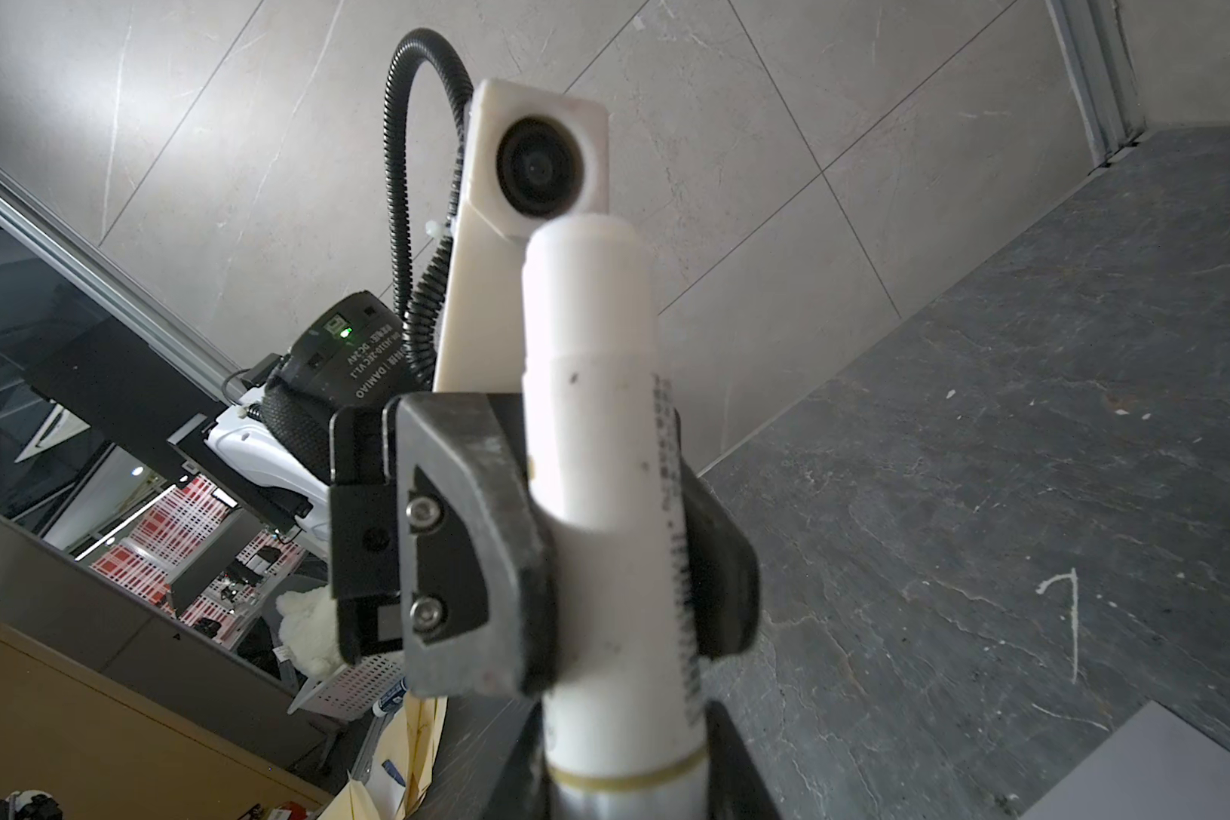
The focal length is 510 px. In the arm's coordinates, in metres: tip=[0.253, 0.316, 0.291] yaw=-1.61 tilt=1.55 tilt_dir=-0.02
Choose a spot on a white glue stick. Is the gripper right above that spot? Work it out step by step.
White glue stick: at (627, 761)
Going straight down, the gripper lands at: (627, 723)
Gap right in the image ≈ 0.014 m
Gap up in the image ≈ -0.019 m
Image right, in the arm's axes = (cos(yaw), sin(yaw)) = (cos(-1.61), sin(-1.61)) = (-0.039, -0.999)
Image up, in the arm's axes = (-sin(yaw), cos(yaw)) = (0.999, -0.039)
Move = gap right × image right + gap up × image up = 0.014 × (-0.039, -0.999) + (-0.019) × (0.999, -0.039) = (-0.020, -0.013) m
Target = tip + move = (0.253, 0.316) + (-0.020, -0.013) = (0.233, 0.303) m
Distance to move = √((-0.020)² + (-0.013)²) = 0.024 m
Lined up (within 0.02 m)? 0.024 ≥ 0.02, so no
